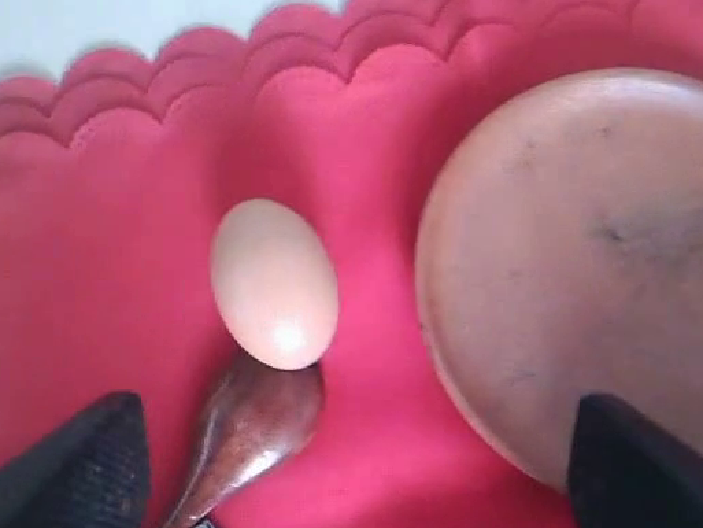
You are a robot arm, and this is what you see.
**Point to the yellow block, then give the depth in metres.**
There isn't a yellow block in this view.

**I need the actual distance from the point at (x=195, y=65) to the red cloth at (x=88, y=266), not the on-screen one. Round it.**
0.09m

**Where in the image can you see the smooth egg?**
(x=274, y=284)

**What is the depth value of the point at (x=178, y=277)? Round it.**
0.25m

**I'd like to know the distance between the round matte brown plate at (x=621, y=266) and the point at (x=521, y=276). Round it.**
0.04m

